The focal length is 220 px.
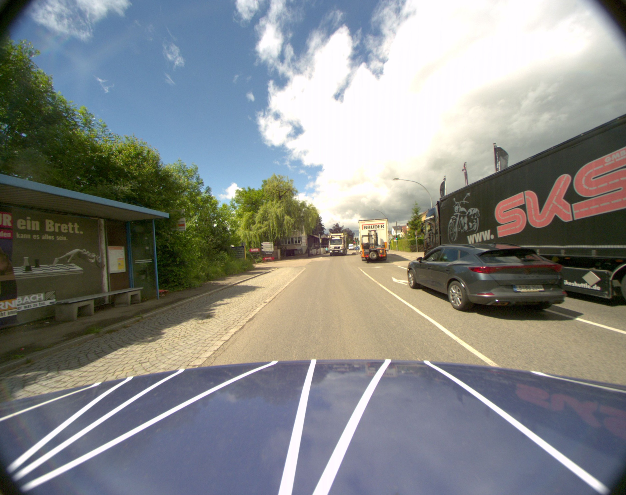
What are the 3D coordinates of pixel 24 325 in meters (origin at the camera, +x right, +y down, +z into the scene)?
(-6.31, 1.64, 4.78)

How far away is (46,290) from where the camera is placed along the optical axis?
5210mm

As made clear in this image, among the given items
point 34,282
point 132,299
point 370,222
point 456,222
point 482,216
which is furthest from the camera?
point 370,222

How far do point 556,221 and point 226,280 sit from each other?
1356 cm

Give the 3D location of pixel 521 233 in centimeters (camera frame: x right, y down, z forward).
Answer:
(656, -51, 696)

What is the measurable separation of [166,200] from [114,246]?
2.13m

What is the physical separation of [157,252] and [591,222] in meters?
12.4

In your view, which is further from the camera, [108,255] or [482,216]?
[482,216]

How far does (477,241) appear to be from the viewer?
29.2 feet

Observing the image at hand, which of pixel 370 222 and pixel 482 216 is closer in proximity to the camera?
pixel 482 216

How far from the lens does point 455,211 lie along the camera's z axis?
10.5 metres

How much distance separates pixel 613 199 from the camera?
15.2 feet

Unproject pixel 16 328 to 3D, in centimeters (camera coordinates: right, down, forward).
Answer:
(-633, 166, 467)

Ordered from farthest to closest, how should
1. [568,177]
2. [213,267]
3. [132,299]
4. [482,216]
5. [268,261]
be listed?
[268,261]
[213,267]
[482,216]
[132,299]
[568,177]

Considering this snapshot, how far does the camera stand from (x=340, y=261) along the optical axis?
77.8 ft

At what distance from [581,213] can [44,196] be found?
11.4 m

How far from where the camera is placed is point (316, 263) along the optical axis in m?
23.6

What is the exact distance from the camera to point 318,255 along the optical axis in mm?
42923

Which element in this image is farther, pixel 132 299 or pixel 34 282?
pixel 132 299

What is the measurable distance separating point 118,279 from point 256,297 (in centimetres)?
432

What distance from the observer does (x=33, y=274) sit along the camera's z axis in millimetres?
4983

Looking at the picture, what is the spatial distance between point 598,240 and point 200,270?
14.5 meters

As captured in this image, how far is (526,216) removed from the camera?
6788mm
